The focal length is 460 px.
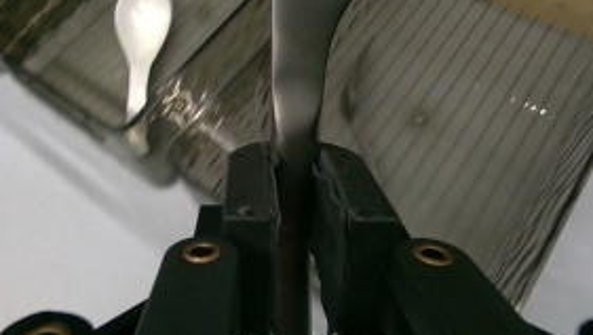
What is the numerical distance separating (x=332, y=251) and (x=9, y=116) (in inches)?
12.56

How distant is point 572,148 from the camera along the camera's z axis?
0.784ft

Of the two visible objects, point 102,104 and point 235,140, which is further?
point 102,104

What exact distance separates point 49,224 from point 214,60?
14.9 cm

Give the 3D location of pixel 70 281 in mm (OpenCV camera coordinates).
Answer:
(-133, 67, 259)

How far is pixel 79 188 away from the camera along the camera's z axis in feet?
0.93

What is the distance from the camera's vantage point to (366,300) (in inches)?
2.91

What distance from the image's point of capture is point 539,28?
0.32m

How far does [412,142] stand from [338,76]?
65mm

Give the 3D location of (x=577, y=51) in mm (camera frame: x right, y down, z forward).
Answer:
(179, -75, 312)

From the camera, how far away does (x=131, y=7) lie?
0.32 meters

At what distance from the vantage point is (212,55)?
0.24 meters

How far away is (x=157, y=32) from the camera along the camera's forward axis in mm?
316

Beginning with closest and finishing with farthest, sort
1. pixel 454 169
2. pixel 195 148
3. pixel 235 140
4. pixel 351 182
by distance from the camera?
pixel 351 182, pixel 195 148, pixel 235 140, pixel 454 169

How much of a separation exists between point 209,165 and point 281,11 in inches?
6.23

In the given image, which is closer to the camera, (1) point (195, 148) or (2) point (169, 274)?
(2) point (169, 274)

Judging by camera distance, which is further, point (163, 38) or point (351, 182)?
point (163, 38)

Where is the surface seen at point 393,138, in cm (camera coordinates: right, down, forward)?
(5.9, -1.9, 29.1)

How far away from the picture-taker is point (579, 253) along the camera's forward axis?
0.26m

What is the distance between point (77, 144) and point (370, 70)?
205 millimetres

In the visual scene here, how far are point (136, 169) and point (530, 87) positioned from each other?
0.26 meters

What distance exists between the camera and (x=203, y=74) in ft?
0.80

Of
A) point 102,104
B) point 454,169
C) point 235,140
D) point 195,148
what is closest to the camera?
point 195,148
